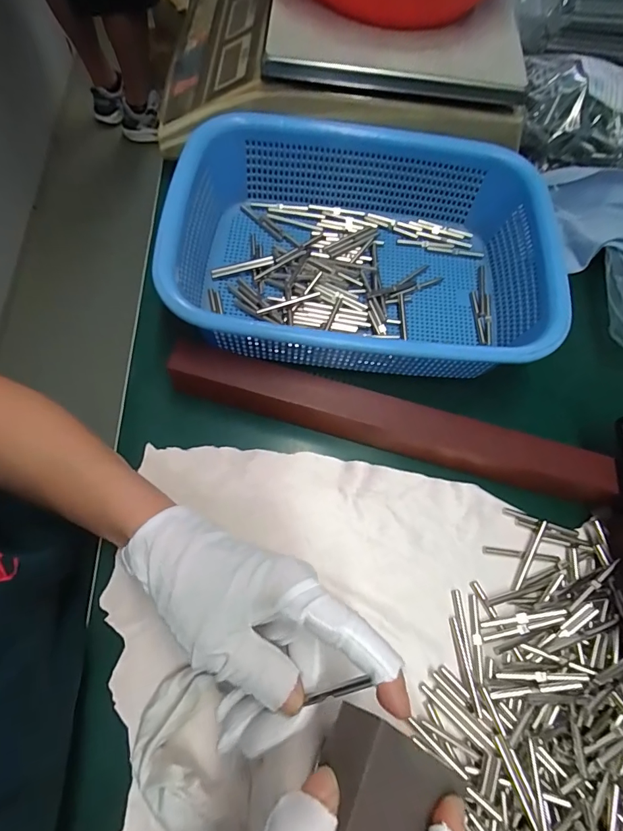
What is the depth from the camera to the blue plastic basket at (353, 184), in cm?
33.1
